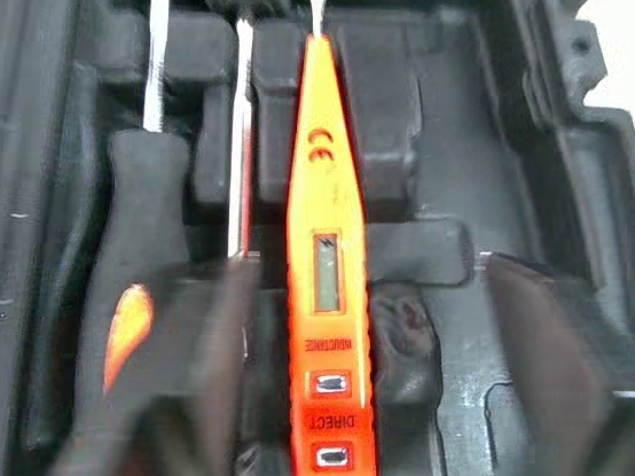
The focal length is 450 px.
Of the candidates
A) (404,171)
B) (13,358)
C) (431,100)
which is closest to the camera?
(13,358)

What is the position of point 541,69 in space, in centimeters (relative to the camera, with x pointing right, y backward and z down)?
(6.1, -12.0, -4.6)

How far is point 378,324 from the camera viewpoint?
0.328 ft

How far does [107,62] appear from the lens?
11.3 centimetres

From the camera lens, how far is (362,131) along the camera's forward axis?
111 millimetres

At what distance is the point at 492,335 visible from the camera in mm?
114

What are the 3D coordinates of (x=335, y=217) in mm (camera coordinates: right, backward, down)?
(4, -101, -5)

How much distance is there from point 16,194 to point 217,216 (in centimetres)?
4.1

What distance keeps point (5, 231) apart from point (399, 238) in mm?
89

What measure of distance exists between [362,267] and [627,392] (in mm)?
53

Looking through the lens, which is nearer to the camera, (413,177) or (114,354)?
(114,354)

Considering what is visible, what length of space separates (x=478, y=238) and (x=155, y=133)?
8.6 cm

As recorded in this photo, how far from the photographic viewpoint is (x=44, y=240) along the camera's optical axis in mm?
94

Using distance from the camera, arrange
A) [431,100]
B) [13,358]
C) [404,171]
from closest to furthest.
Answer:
[13,358] < [404,171] < [431,100]

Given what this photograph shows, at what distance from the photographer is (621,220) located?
10.5 centimetres

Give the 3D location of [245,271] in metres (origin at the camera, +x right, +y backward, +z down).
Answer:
(-0.015, -0.095, 0.007)

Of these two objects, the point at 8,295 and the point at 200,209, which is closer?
the point at 8,295

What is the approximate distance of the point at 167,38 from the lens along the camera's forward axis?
0.376 feet

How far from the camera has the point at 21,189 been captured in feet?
0.313

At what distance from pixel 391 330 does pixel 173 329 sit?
1.85 inches

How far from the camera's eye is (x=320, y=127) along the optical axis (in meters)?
0.108

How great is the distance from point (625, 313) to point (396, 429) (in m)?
0.059

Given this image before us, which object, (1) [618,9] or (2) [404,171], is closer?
(2) [404,171]
